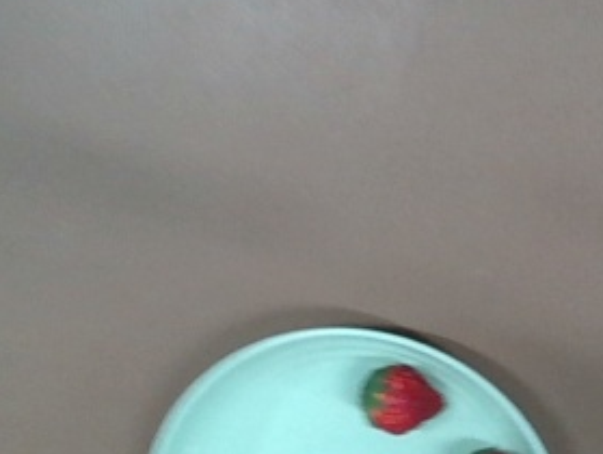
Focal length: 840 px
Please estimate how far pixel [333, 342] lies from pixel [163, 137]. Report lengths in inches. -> 5.0
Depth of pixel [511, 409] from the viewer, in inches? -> 14.1
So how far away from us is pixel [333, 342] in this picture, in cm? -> 38.8
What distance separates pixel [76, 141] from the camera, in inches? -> 16.6
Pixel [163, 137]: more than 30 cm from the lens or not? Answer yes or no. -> yes
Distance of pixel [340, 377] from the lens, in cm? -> 40.0
